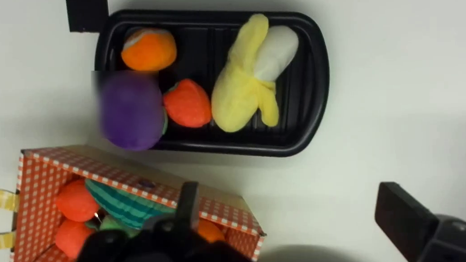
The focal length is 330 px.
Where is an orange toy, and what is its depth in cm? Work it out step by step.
Location: (150, 50)
Endpoints: (122, 50), (176, 50)
Size in the image = 176 - 122 = 54 px
Physical size ≈ 5.6 cm
Distance = focal length · physical size / size in the image = 330 · 5.6 / 54 = 34.2 cm
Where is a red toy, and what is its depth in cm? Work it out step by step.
Location: (188, 103)
Endpoints: (177, 84), (198, 127)
Size in the image = √((198 - 177)² + (127 - 84)²) = 48 px
Physical size ≈ 5.2 cm
Distance = focal length · physical size / size in the image = 330 · 5.2 / 48 = 35.8 cm
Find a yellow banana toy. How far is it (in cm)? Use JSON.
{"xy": [239, 87], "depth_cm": 32.9}
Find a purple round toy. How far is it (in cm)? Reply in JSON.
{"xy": [132, 110], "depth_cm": 33.6}
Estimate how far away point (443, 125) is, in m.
0.373
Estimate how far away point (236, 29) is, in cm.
36.1
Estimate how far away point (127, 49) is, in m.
0.340
